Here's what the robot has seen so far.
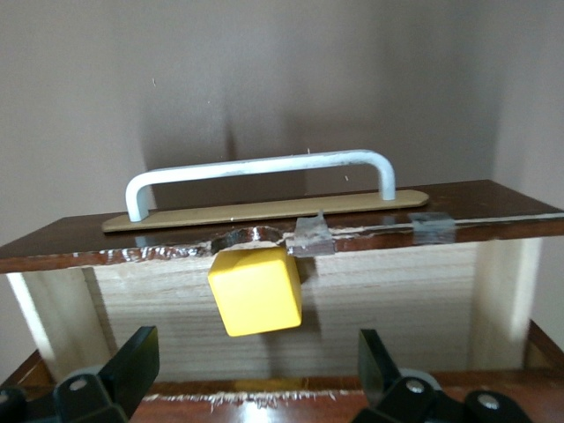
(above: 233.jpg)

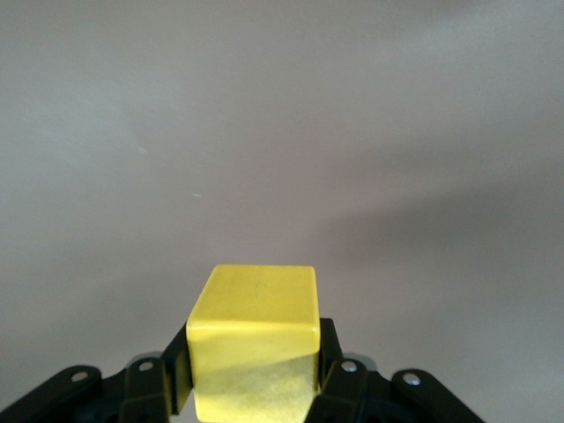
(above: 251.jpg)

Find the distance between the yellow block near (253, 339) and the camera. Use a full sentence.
From the viewpoint of this photo, the yellow block near (253, 339) is 12.8 centimeters away.

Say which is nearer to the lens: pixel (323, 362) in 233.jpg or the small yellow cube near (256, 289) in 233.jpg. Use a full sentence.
For pixel (323, 362) in 233.jpg versus the small yellow cube near (256, 289) in 233.jpg, closer to the camera is the small yellow cube near (256, 289) in 233.jpg.

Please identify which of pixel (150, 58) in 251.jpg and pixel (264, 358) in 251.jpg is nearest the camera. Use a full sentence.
Between pixel (264, 358) in 251.jpg and pixel (150, 58) in 251.jpg, the nearer to the camera turns out to be pixel (264, 358) in 251.jpg.

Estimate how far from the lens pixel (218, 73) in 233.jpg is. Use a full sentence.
Pixel (218, 73) in 233.jpg is at a depth of 32.5 centimeters.

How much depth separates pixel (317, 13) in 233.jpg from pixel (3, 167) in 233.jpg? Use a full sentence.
How much farther pixel (3, 167) in 233.jpg is than pixel (317, 13) in 233.jpg from the camera: 7.2 centimeters.

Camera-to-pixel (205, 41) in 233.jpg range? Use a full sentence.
The range from the camera to pixel (205, 41) in 233.jpg is 31.6 centimeters.

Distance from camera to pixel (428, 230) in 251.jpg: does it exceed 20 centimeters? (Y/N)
Y

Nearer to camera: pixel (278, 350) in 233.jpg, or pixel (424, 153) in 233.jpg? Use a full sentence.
Comparing pixel (278, 350) in 233.jpg and pixel (424, 153) in 233.jpg, the smaller distance from the camera belongs to pixel (278, 350) in 233.jpg.

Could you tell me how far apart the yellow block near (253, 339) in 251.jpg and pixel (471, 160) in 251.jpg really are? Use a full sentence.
As the crow flies, the yellow block near (253, 339) in 251.jpg to pixel (471, 160) in 251.jpg is 31.3 centimeters.

